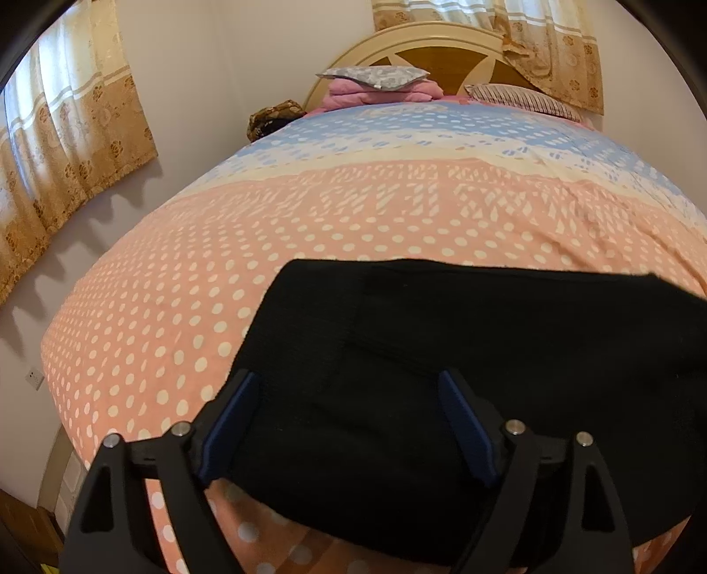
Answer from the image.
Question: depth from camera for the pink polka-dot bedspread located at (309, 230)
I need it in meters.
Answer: About 0.229m.

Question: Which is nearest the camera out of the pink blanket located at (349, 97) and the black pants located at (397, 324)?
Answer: The black pants.

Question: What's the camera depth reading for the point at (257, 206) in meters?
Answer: About 0.292m.

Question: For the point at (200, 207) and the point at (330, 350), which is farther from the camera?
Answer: The point at (200, 207).

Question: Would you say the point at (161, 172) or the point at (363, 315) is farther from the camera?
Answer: The point at (161, 172).

